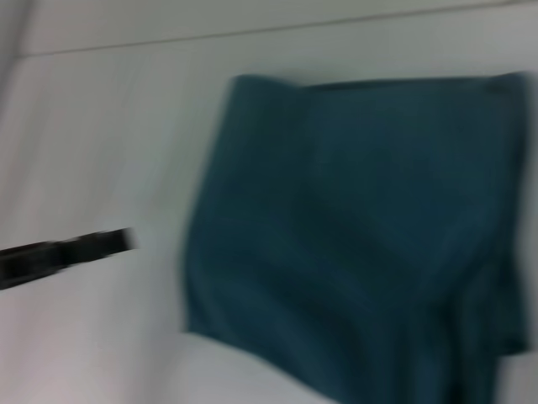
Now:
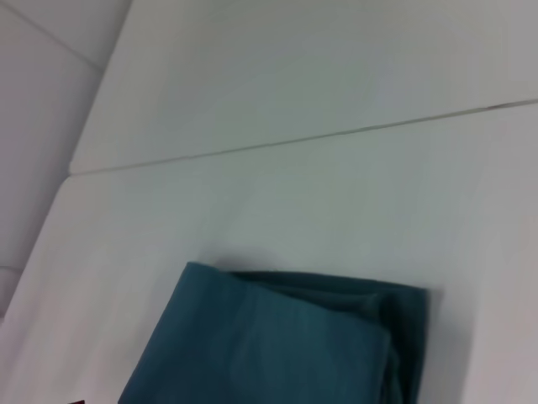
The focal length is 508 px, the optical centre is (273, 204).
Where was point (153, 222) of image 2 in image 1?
[123, 115]
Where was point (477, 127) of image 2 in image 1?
[487, 27]
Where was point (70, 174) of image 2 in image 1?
[26, 57]
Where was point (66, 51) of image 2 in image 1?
out of view
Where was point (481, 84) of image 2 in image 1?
out of view
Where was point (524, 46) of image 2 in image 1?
out of view
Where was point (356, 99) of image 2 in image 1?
out of view
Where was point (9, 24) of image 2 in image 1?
out of view
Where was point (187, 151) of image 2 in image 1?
[159, 37]
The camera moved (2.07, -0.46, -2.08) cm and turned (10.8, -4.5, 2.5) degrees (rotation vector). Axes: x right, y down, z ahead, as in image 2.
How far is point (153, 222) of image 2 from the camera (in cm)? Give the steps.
Same point in image 1: (123, 115)
Lens distortion: small
With the camera's turn undone = (123, 115) rotated by (-10.8, 4.5, -2.5) degrees = (166, 218)
Parallax in x = 166 − 153 = 13 px
Pixels from centre = 166 − 273 = -107 px
Depth = (focal length × move right − pixels from centre × move ahead) ÷ parallax = (508 × 2.07 − (-107) × (-2.08)) ÷ 13 = (1051.56 − 222.56) ÷ 13 = 829 ÷ 13 = 63.8 cm
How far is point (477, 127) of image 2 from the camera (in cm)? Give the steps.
Same point in image 1: (487, 27)
Lens distortion: small
With the camera's turn undone = (487, 27) rotated by (-10.8, 4.5, -2.5) degrees = (518, 115)
Parallax in x = 518 − 477 = 41 px
Pixels from centre = 518 − 273 = 245 px
Depth = (focal length × move right − pixels from centre × move ahead) ÷ parallax = (508 × 2.07 − 245 × (-2.08)) ÷ 41 = (1051.56 − (-509.6)) ÷ 41 = 1561.16 ÷ 41 = 38.1 cm
